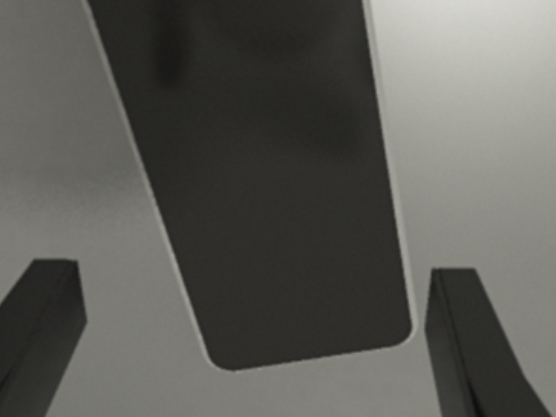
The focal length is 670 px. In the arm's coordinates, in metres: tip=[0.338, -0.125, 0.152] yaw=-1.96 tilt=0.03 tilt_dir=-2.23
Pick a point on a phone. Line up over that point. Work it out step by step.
Phone: at (258, 118)
Where the gripper would land: (267, 148)
Gap right in the picture ≈ -0.002 m
Gap up in the picture ≈ 0.009 m
Picture right, in the arm's axes = (cos(yaw), sin(yaw)) = (cos(-1.96), sin(-1.96)) = (-0.379, -0.925)
Picture up, in the arm's axes = (-sin(yaw), cos(yaw)) = (0.925, -0.379)
Move = gap right · picture right + gap up · picture up = -0.002 · (-0.379, -0.925) + 0.009 · (0.925, -0.379) = (0.009, -0.002) m
Target = tip + move = (0.338, -0.125) + (0.009, -0.002) = (0.347, -0.127) m
Distance to move = √(0.009² + (-0.002)²) = 0.009 m
Lined up before moving (within 0.02 m)? 0.009 < 0.02, so yes
